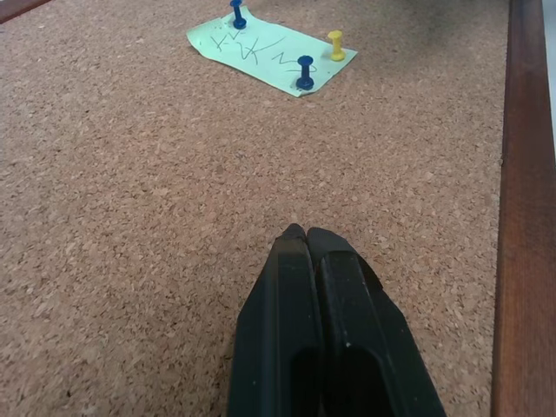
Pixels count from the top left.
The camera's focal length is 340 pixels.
- Which is nearer in depth, the spot at (442, 179) or the spot at (492, 294)?
- The spot at (492, 294).
- Which is nearer in depth, the spot at (121, 33) or the spot at (59, 237)?
- The spot at (59, 237).
- Which is nearer in depth, the spot at (291, 69) or the spot at (103, 250)?
- The spot at (103, 250).
- Depth of the spot at (405, 265) from the viewer? No need to be exact.
- Approx. 10 centimeters.
- How far is it from the spot at (492, 294) over to the spot at (442, 179)? No need to be exact.
- Approx. 4 centimeters.
- Roughly how far is the spot at (103, 250) from the spot at (405, 265) in the actual scene? No need to be exact.
- Approx. 9 centimeters.
